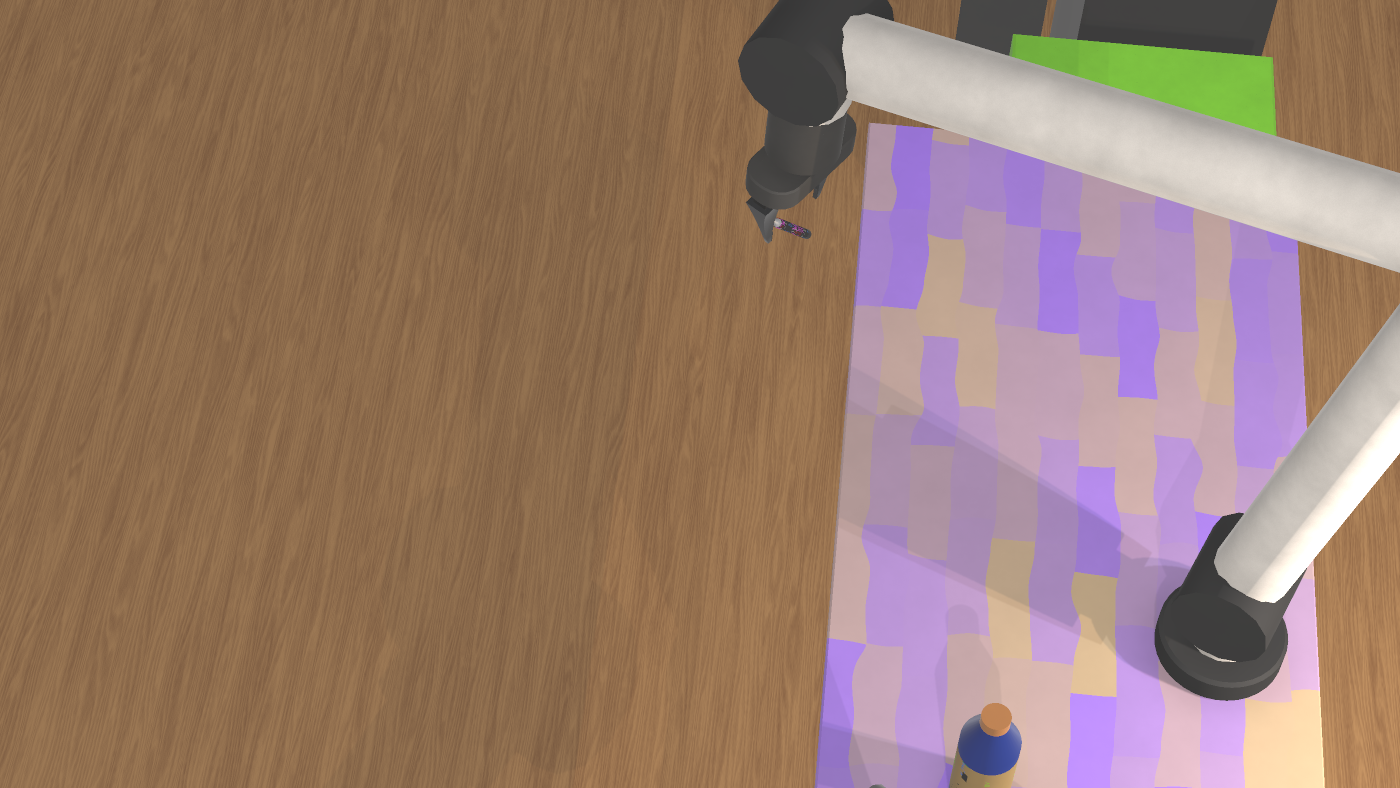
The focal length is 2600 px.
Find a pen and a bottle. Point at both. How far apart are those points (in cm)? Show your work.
Pen: pixel (792, 228), depth ≈ 261.6 cm
Bottle: pixel (987, 750), depth ≈ 254.6 cm
Difference in the image plane ≈ 54.8 cm
Depth difference = 261.6 - 254.6 = 7.0 cm
Total distance = √(difference in the image plane² + depth difference²) = √(54.8² + 7.0²) = 55.2 cm
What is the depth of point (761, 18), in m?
4.18
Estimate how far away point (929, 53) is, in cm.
232.1
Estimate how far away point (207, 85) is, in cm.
406.2
